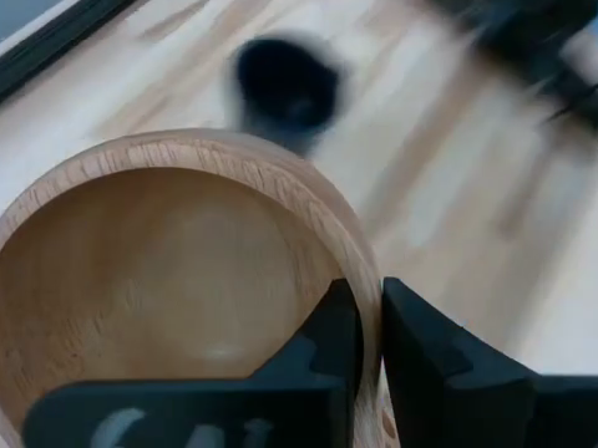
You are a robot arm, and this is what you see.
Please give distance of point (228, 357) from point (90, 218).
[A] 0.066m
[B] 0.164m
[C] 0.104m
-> A
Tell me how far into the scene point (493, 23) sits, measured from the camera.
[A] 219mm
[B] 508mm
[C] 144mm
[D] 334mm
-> B
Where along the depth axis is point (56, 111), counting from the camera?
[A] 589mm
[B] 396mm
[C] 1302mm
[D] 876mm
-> B
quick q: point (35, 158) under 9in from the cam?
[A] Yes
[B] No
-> B
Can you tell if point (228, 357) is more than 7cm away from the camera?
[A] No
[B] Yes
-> B
